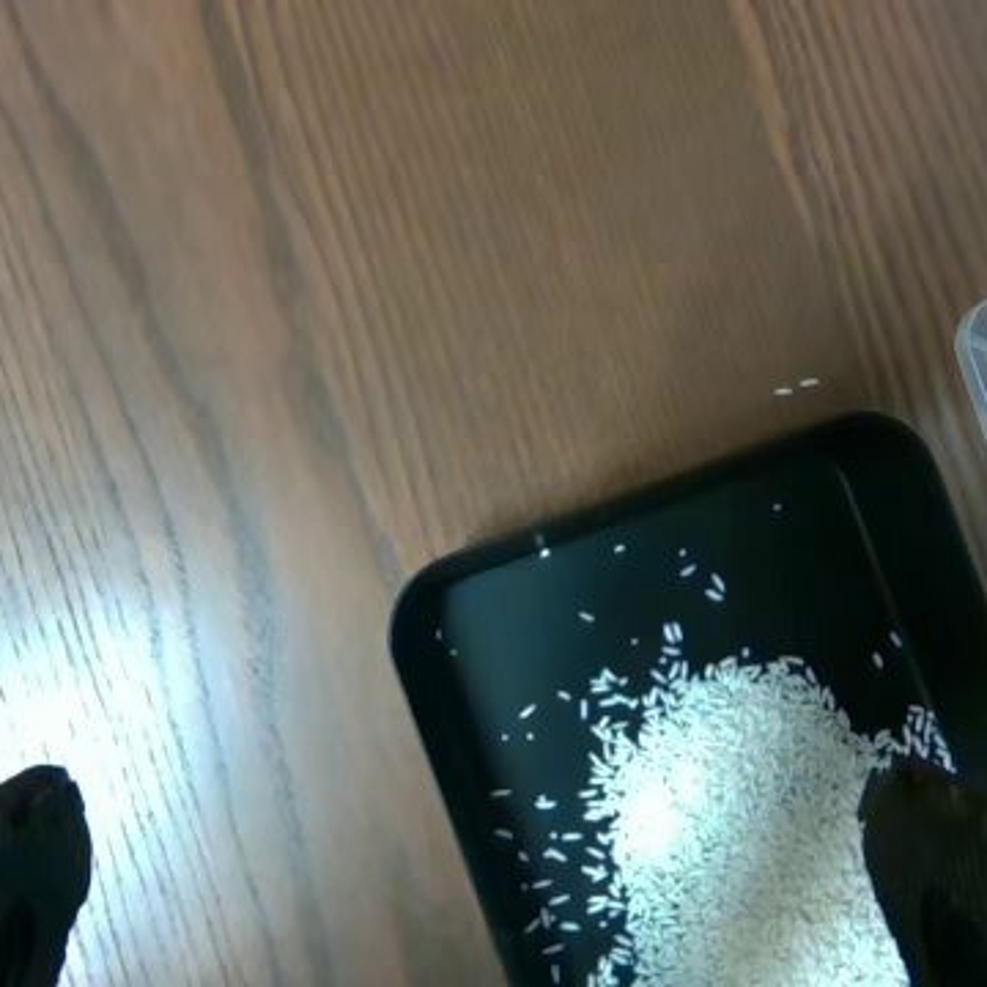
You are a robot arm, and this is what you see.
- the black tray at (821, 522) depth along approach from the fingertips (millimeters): 215
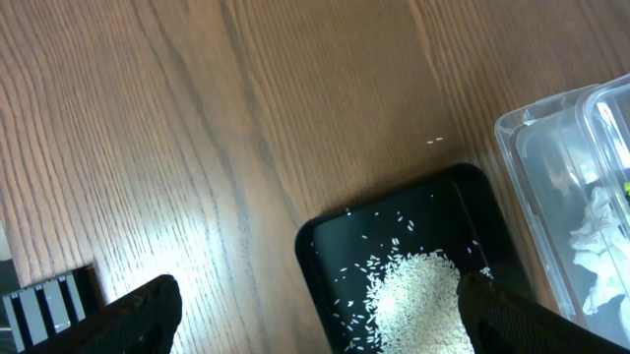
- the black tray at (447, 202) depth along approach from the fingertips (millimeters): 208
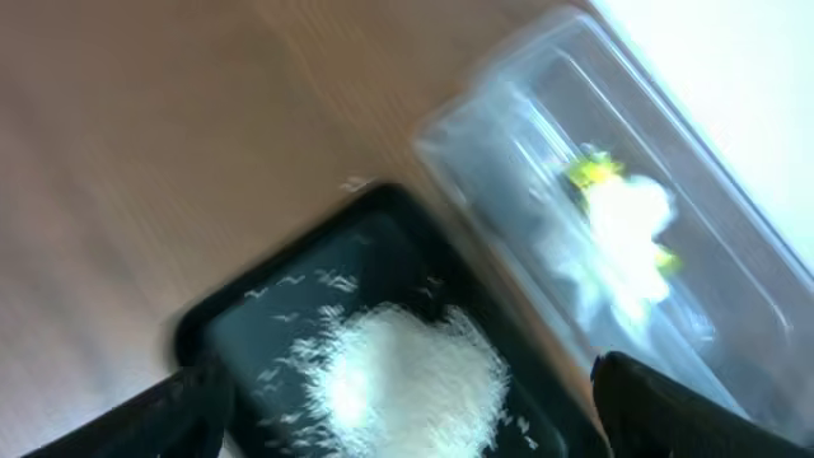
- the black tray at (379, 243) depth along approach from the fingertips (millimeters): 215
